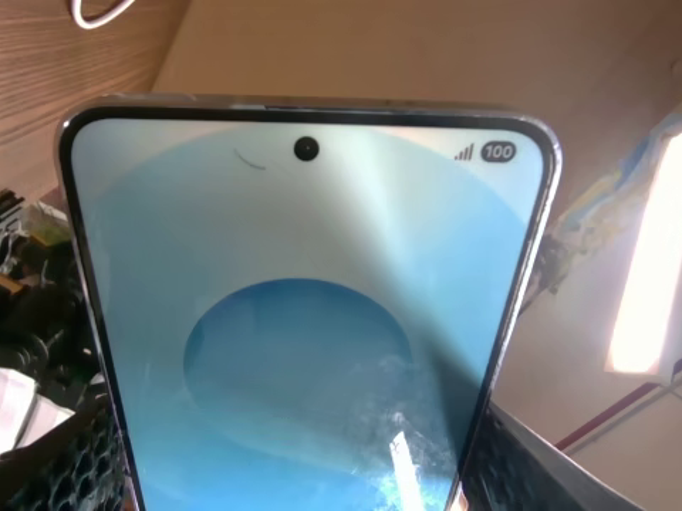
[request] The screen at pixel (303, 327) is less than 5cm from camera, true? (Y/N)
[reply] N
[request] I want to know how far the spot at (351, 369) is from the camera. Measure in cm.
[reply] roughly 8cm
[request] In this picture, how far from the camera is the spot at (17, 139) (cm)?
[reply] roughly 47cm
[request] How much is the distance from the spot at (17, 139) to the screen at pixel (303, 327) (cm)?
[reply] roughly 54cm
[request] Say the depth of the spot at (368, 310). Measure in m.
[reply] roughly 0.08m
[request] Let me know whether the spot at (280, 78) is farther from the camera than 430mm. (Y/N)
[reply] Y
